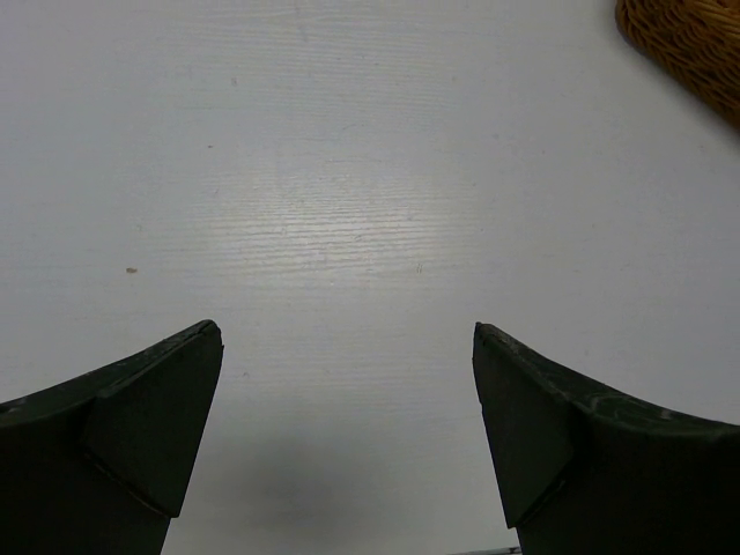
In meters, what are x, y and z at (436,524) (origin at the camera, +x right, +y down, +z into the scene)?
(0.053, 0.170, 0.316)

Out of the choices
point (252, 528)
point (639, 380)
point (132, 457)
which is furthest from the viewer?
point (639, 380)

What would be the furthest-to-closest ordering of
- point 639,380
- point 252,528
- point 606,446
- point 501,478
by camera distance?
1. point 639,380
2. point 252,528
3. point 501,478
4. point 606,446

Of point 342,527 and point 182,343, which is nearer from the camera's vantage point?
point 182,343

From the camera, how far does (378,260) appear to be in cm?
32.9

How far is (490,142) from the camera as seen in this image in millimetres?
350

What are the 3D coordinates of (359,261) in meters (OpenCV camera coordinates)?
(-0.002, -0.014, 0.327)

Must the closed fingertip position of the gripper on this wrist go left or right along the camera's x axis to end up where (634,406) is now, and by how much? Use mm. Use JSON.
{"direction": "right", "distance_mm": 54}

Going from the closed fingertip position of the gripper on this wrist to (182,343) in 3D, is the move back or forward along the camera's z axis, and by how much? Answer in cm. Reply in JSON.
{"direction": "back", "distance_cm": 3.0}

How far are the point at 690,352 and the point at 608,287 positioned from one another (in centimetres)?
8.5

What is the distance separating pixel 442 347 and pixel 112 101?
291mm

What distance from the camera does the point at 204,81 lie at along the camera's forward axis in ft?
1.067

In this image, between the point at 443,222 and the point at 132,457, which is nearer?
the point at 132,457

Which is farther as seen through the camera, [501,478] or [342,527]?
[342,527]

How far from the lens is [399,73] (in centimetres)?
34.6

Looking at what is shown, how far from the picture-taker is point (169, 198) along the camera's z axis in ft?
1.030

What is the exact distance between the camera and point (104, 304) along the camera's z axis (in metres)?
0.302

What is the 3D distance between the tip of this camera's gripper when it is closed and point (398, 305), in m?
0.181

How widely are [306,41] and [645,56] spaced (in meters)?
0.283

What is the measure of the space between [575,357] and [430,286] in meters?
0.124

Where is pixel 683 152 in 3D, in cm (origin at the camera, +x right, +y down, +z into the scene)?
(26.8, -10.8, 37.3)

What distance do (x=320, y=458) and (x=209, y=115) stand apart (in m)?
0.254

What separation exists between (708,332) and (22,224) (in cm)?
51.3

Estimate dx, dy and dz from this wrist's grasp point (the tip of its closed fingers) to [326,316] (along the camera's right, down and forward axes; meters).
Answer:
(-0.019, 0.007, 0.171)

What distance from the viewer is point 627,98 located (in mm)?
371

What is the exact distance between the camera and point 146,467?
0.325 feet

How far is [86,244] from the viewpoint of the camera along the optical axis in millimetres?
304
